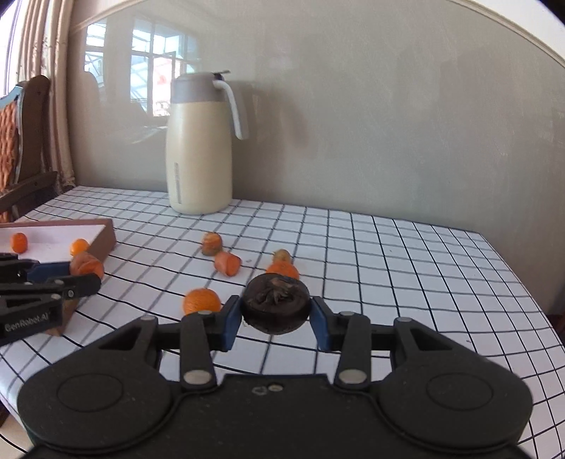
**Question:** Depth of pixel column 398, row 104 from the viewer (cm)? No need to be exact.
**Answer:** 46 cm

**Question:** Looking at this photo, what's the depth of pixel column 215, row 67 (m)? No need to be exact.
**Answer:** 0.49 m

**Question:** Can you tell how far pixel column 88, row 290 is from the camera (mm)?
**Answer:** 175 mm

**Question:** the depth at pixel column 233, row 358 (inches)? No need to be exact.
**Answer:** 9 in

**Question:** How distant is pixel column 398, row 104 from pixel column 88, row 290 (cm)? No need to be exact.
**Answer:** 60 cm

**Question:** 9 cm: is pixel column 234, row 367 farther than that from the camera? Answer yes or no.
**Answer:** Yes

